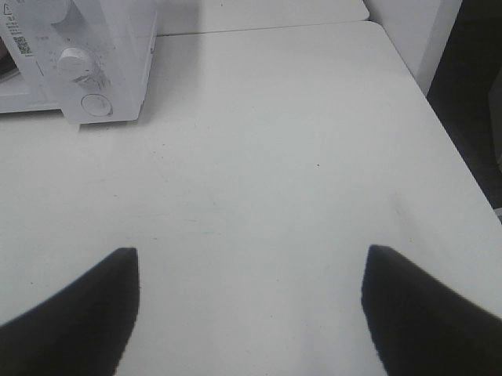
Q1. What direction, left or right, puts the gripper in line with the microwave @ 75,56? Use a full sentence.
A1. The microwave @ 75,56 lies to the gripper's left.

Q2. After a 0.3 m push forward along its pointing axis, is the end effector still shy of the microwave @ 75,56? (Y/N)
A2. Y.

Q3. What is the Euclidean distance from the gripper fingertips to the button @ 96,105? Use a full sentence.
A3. The gap between the jaw tips and the button @ 96,105 is about 18 in.

